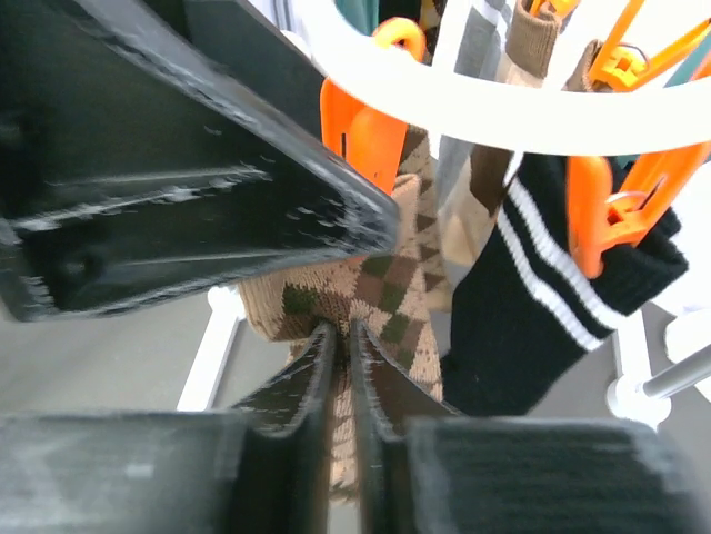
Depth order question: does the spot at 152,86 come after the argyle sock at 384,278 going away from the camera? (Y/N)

N

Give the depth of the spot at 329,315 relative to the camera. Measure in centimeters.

14.7 centimeters

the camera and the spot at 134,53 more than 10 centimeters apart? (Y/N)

N

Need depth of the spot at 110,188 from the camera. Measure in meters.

0.088 meters

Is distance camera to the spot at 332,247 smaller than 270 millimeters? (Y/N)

Y

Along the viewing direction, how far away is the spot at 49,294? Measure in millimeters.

91 millimeters

